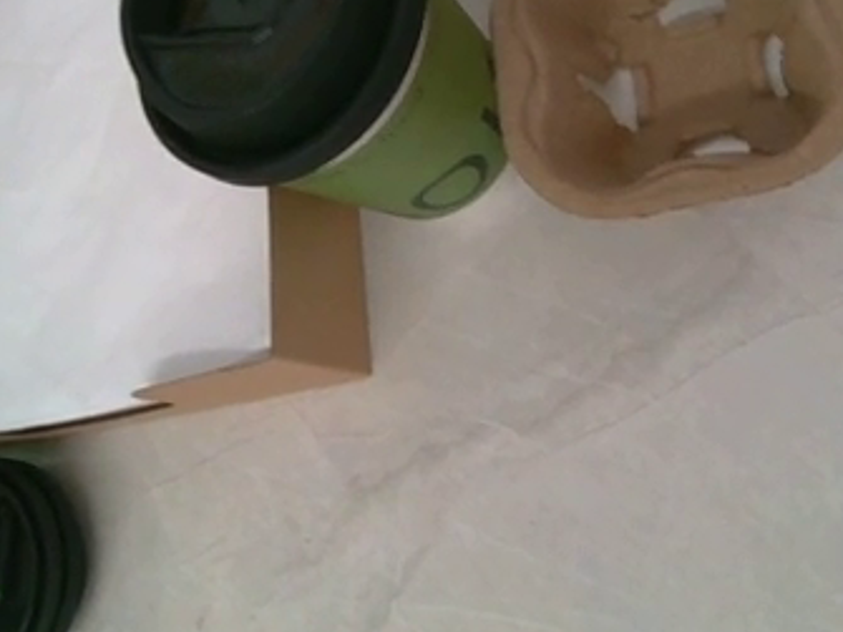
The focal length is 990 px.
When the lid at pixel [270, 16] is moved to the coffee cup at pixel [413, 117], is the motion up or down in the image?

down

Which side of the coffee cup at pixel [413, 117] are the gripper jaws on in the image, right or left?

right

Given that the lid at pixel [270, 16] won't move, must the coffee cup at pixel [413, 117] go left or right to reach it?

left

